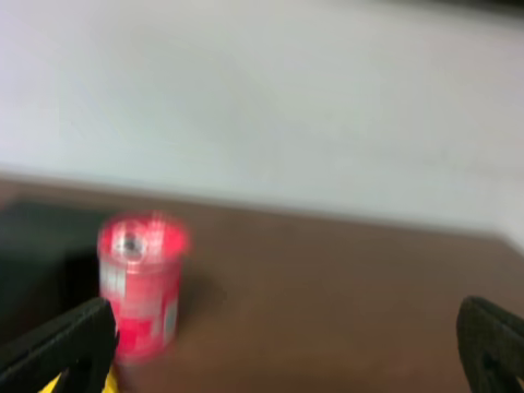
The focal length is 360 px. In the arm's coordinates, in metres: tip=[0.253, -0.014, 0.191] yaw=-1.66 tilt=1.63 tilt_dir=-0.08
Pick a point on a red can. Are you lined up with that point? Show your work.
Red can: at (142, 246)
Going straight down, the gripper lands: below the image
Offset right in the image ≈ -0.107 m
Offset up in the image ≈ 0.187 m
Image right, in the arm's axes = (cos(yaw), sin(yaw)) = (cos(-1.66), sin(-1.66)) = (-0.089, -0.996)
Image up, in the arm's axes = (-sin(yaw), cos(yaw)) = (0.996, -0.089)
Move = offset right · image right + offset up · image up = -0.107 · (-0.089, -0.996) + 0.187 · (0.996, -0.089) = (0.196, 0.090) m
New position = tip + move = (0.253, -0.014) + (0.196, 0.090) = (0.449, 0.076) m
Length of the move = √(0.196² + 0.090²) = 0.216 m
Lined up (within 0.02 m)? 0.216 ≥ 0.02, so no
